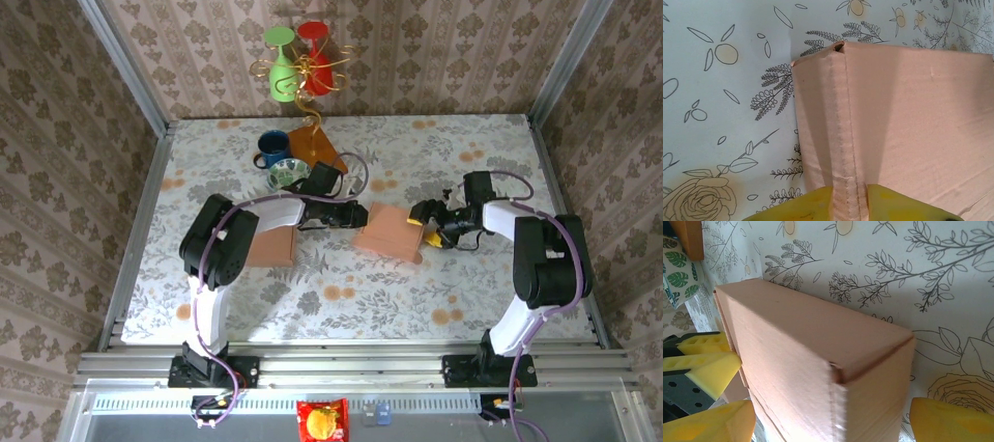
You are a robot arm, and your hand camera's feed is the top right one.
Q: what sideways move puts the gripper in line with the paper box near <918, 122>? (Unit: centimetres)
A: 3.5 centimetres to the right
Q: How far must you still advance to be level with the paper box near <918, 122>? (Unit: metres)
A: about 0.033 metres
